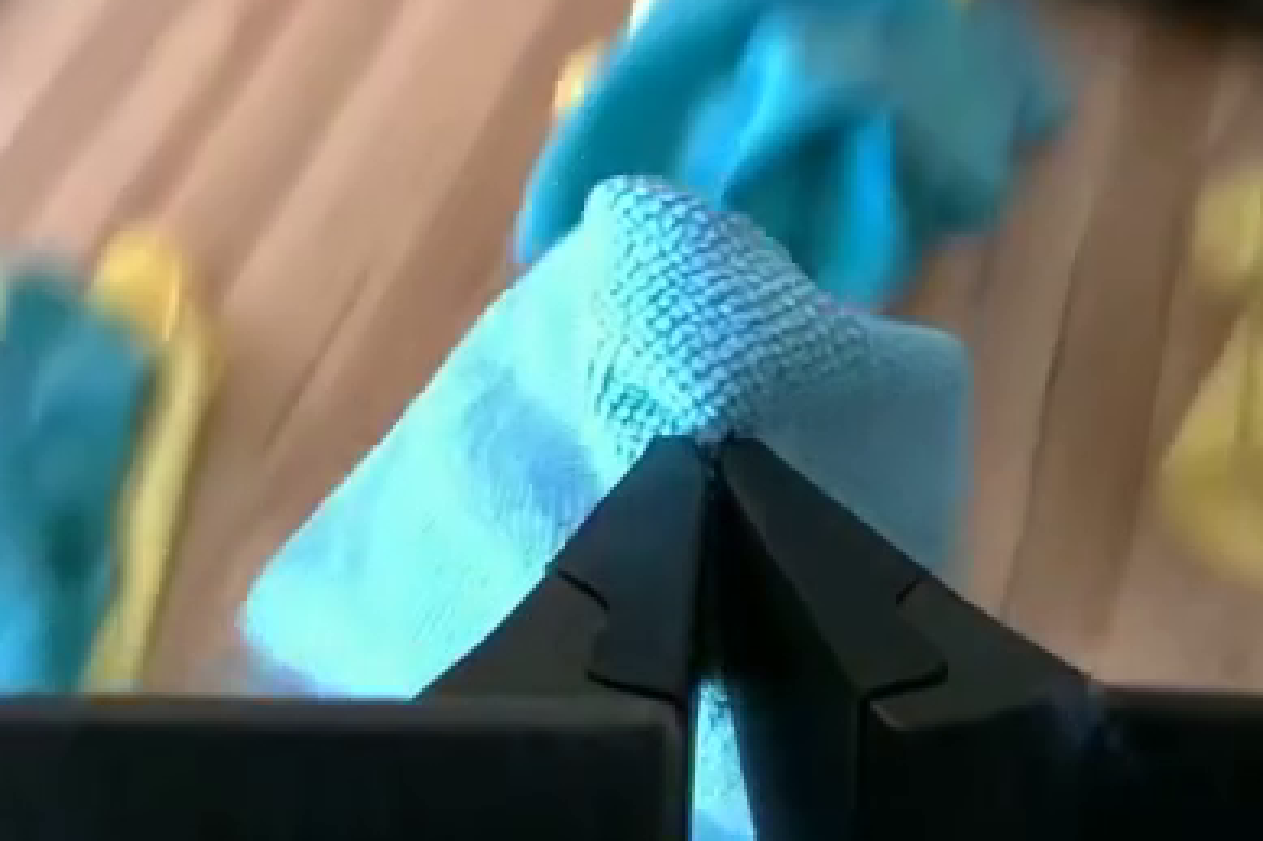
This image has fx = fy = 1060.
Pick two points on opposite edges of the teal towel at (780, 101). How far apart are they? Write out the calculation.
Actual span ≈ 14.9 cm
Opposite edges: (635, 26), (995, 213)
Span in the image = sqrt((995 - 635)^2 + (213 - 26)^2) = 406 px
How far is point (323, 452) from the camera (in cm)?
38.6
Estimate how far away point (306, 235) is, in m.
0.422
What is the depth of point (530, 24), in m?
0.470
